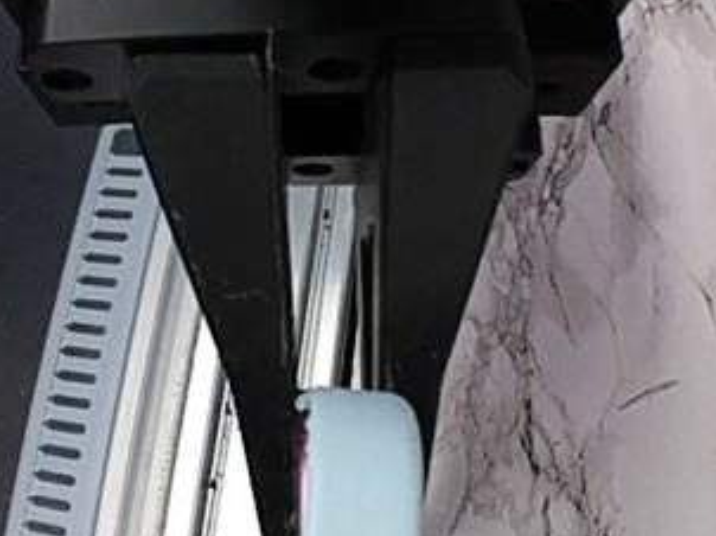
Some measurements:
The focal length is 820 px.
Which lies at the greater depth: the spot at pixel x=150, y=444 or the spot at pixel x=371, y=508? The spot at pixel x=150, y=444 is deeper.
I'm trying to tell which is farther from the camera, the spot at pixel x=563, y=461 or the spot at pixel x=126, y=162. That would be the spot at pixel x=126, y=162.
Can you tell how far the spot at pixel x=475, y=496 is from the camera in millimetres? 307 mm, roughly.
